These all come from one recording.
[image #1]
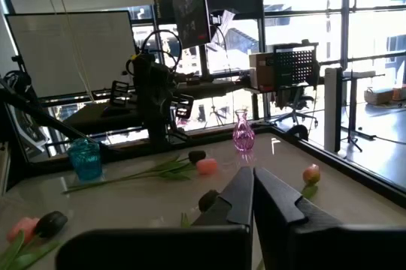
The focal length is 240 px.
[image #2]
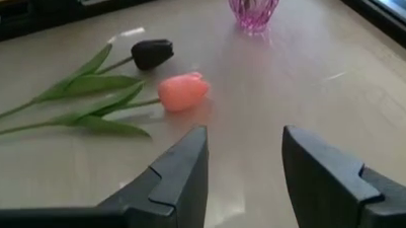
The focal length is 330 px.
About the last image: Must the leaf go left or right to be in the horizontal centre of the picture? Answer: right
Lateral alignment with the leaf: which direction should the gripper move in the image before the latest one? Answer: left
